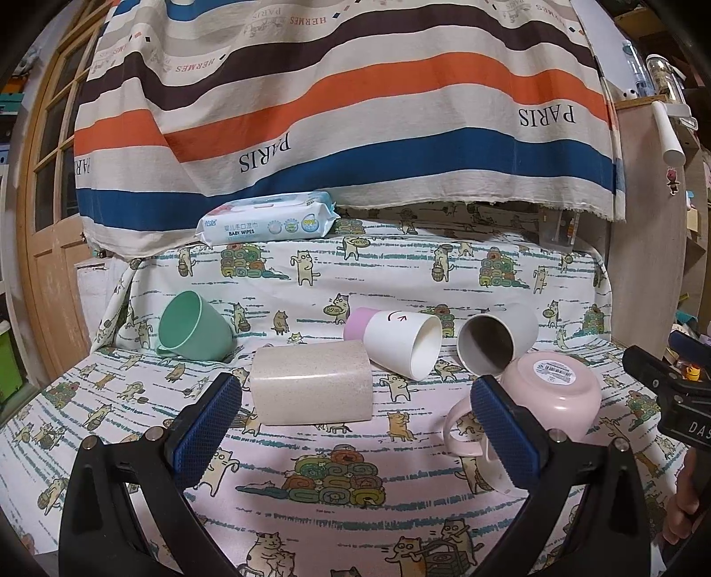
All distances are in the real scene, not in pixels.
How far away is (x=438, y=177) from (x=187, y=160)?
418 mm

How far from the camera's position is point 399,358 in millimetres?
286

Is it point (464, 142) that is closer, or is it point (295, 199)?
point (464, 142)

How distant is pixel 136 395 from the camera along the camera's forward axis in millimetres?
238

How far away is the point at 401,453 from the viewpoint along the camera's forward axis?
0.658 feet

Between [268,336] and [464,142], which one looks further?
[268,336]

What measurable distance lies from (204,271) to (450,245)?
376 millimetres

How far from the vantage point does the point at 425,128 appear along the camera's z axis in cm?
35.1

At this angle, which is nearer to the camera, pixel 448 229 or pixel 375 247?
pixel 375 247

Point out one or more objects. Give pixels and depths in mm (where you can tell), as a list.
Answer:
- green cup (196, 329): 304 mm
- grey cup (493, 342): 345 mm
- beige cup (311, 386): 216 mm
- wooden door (49, 249)
- pink mug (551, 395): 127 mm
- white-and-pink cup (396, 342): 291 mm

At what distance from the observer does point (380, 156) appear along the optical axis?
385mm

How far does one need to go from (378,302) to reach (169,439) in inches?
13.89

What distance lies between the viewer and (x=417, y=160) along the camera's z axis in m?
0.38

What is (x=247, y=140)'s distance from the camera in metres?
0.39

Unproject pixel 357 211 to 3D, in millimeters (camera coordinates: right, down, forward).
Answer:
(6, -164, 510)

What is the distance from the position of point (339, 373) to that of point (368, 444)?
0.07m

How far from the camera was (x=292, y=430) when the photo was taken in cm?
22.6

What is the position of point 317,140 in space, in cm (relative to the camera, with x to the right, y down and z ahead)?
(-5.9, -25.5, 39.0)
